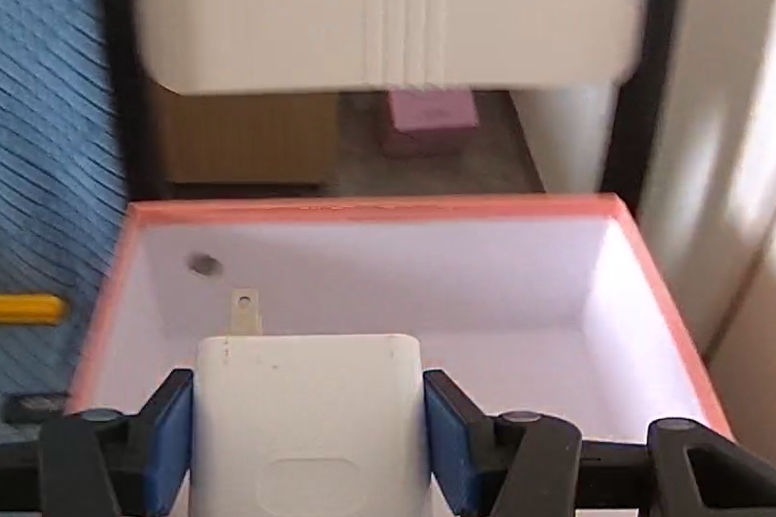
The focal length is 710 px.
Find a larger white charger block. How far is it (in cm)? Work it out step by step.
Location: (308, 447)
Edge pixels: (193, 431), (425, 436)
Span in the image = √((425 - 193)² + (436 - 431)²) = 232 px
Actual span ≈ 3.9 cm
Depth = focal length × actual span / span in the image = 710 × 3.9 / 232 = 11.9 cm
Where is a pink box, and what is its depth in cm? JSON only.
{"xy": [667, 317], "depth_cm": 33.6}
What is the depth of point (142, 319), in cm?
39.8
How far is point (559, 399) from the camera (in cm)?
41.6
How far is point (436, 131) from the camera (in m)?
1.206
